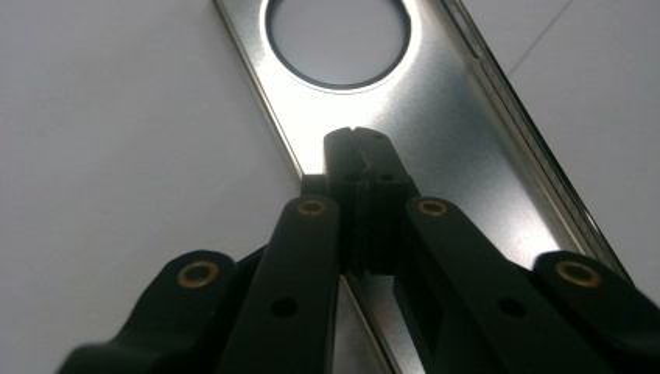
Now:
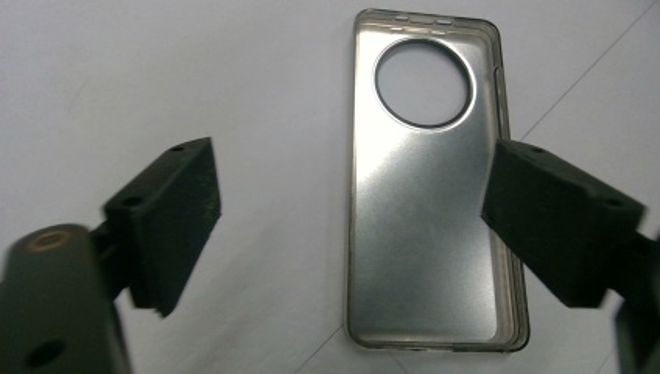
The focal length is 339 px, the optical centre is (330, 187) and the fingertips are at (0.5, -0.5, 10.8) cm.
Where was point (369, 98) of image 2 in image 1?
[275, 72]
